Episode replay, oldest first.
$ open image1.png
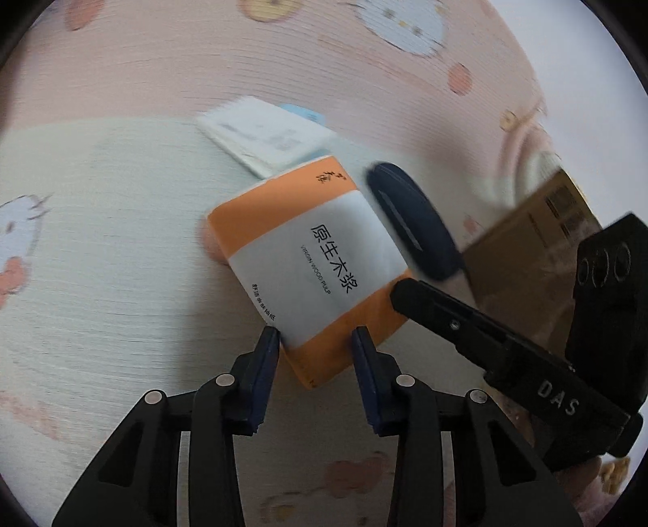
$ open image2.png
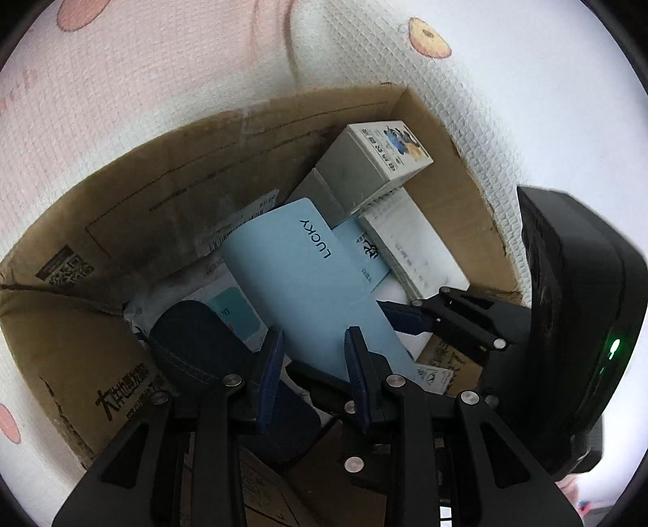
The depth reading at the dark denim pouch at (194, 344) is 13.0cm.
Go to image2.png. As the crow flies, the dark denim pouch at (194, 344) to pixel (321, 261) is 9.0cm.
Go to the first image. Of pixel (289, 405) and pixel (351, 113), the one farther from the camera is pixel (351, 113).
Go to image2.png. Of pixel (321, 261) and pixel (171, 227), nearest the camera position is pixel (171, 227).
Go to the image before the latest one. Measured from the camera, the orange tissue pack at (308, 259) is 13.1cm away.
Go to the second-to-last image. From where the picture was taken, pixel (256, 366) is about 8.6cm away.
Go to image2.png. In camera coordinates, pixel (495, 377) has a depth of 8.1cm.
